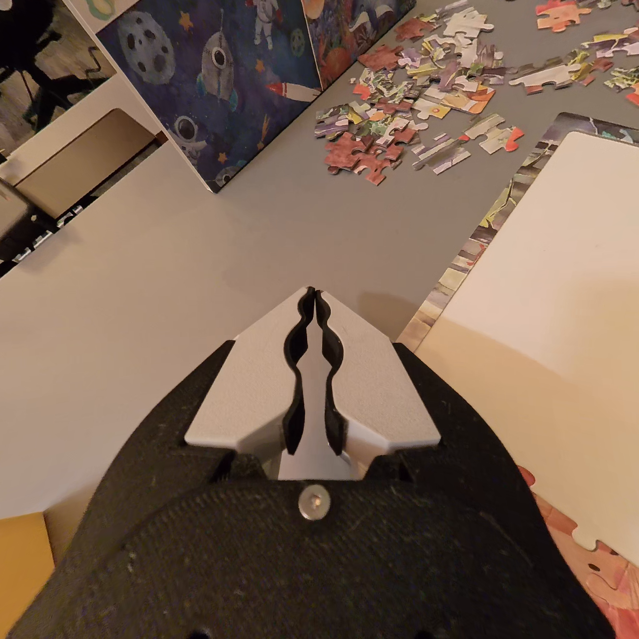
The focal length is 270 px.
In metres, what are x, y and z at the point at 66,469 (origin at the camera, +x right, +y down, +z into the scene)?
(-0.172, 0.102, 0.183)

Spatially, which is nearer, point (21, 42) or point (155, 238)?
point (155, 238)

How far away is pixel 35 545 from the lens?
0.160 metres

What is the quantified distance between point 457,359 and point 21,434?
0.311 metres

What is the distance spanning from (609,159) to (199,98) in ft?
0.973

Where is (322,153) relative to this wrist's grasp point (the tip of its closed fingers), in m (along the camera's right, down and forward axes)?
(0.003, -0.134, 0.087)

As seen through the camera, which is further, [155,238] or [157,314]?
[155,238]

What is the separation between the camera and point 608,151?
0.190m

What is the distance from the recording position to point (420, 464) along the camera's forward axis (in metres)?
0.060

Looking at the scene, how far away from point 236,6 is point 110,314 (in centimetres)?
24.3

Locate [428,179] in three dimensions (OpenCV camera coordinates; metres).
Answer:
(0.086, -0.110, 0.210)

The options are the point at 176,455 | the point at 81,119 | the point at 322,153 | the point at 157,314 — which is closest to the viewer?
the point at 176,455

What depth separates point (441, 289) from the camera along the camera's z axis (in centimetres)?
17.9

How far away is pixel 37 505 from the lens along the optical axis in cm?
17.8

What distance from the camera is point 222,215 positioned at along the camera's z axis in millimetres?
236

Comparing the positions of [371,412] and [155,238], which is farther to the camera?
[155,238]

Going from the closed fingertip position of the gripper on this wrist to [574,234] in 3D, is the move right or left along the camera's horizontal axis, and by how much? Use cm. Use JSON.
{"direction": "right", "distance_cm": 16.6}

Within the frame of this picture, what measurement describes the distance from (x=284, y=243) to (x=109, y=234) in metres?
0.175

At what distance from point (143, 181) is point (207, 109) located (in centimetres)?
11.3

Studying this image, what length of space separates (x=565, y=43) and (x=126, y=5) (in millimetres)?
334

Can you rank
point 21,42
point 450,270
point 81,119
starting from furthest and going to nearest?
point 21,42 > point 81,119 > point 450,270

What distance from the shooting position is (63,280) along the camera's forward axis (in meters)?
0.243

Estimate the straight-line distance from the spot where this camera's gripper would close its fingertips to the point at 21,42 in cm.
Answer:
206.0

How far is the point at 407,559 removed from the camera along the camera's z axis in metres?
0.043

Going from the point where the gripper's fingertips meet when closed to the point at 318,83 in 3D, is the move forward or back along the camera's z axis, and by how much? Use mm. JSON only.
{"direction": "forward", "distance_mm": 103}

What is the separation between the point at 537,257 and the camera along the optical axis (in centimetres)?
17.5

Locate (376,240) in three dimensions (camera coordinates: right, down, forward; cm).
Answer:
(4.3, -5.9, 20.1)
